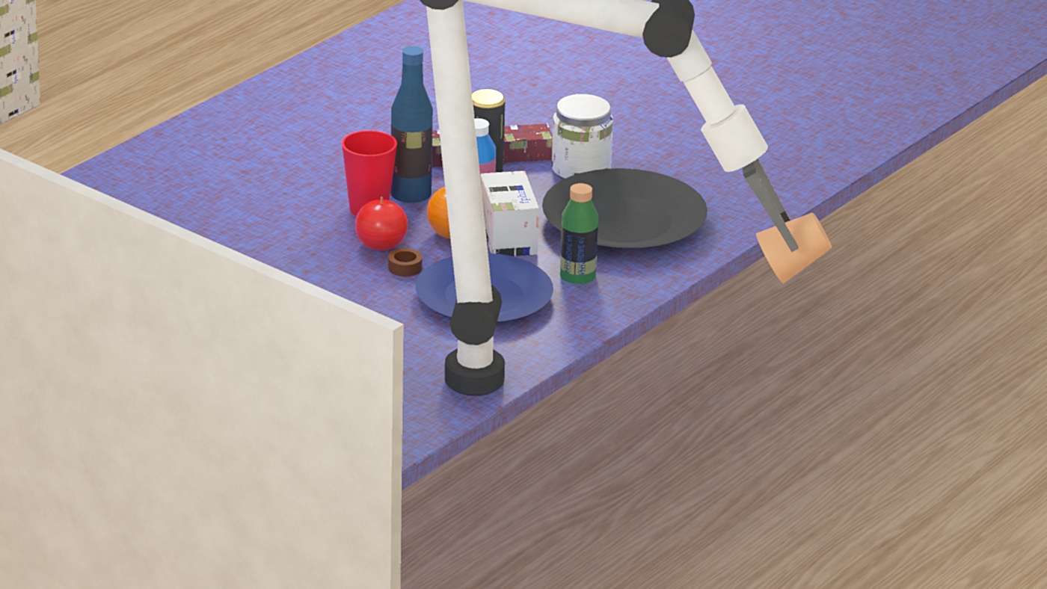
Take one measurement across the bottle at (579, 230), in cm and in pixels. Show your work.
Physical size ≈ 14.5 cm
Opposite edges: (577, 283), (581, 184)
Size in pixels = sqrt((581 - 577)^2 + (283 - 184)^2) = 99 px
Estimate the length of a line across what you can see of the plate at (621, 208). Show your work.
Physical size ≈ 23.7 cm
Opposite edges: (542, 208), (707, 208)
Size in pixels = 707 - 542 = 165 px
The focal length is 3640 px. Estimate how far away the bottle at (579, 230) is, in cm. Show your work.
Depth = focal length * physical size / size in pixels = 3640 * 14.5 / 99 = 533.1 cm
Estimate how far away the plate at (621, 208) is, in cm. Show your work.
Depth = focal length * physical size / size in pixels = 3640 * 23.7 / 165 = 522.8 cm
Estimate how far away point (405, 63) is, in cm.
518.1
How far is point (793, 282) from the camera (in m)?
6.330
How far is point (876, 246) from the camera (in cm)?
644.8
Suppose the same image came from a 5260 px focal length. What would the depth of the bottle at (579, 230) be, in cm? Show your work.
Depth = focal length * physical size / size in pixels = 5260 * 14.5 / 99 = 770.4 cm
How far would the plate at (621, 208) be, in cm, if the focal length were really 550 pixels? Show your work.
Depth = focal length * physical size / size in pixels = 550 * 23.7 / 165 = 79.0 cm
